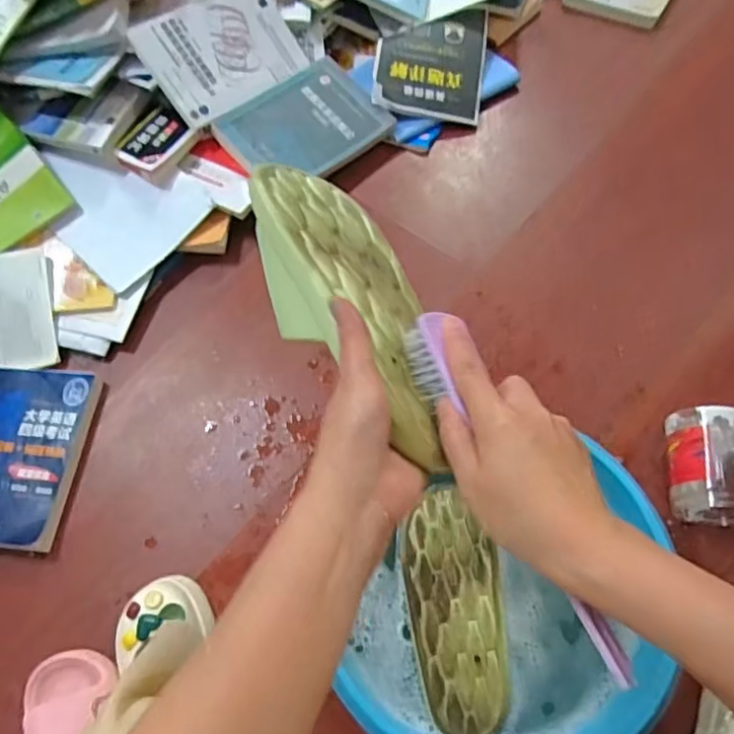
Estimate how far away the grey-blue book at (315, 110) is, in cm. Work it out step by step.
Edge pixels: (240, 164), (366, 93)
Actual size parallel to the image plane: about 24.1 cm
Apparent size = sqrt((366 - 240)^2 + (164 - 93)^2) = 145 px
Focal length: about 610 px
Distance = focal length * actual size / apparent size = 610 * 24.1 / 145 = 101.4 cm
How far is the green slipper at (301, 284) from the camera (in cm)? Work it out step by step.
Edge pixels: (274, 165), (428, 473)
Actual size parallel to the image plane: about 24.6 cm
Apparent size = sqrt((428 - 274)^2 + (473 - 165)^2) = 344 px
Distance = focal length * actual size / apparent size = 610 * 24.6 / 344 = 43.6 cm
